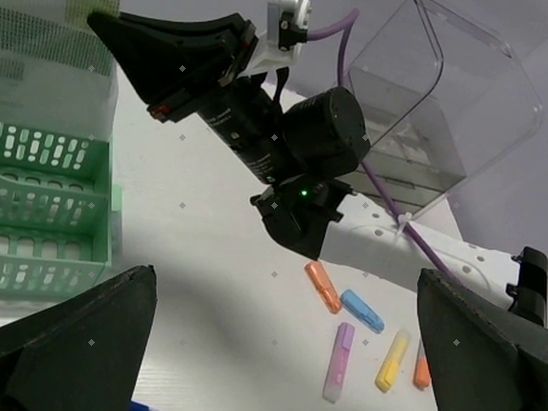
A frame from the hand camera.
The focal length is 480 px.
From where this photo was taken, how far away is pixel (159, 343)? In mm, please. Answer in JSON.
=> {"answer_mm": 547}
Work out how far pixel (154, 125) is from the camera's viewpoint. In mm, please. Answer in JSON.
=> {"answer_mm": 726}
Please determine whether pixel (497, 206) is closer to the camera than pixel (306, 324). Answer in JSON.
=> {"answer": false}
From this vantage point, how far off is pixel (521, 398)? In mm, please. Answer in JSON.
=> {"answer_mm": 74}
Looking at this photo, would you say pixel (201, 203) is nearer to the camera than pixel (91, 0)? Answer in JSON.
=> {"answer": false}
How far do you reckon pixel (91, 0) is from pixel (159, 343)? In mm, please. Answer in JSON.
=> {"answer_mm": 358}
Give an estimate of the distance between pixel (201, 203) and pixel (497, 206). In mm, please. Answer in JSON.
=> {"answer_mm": 666}
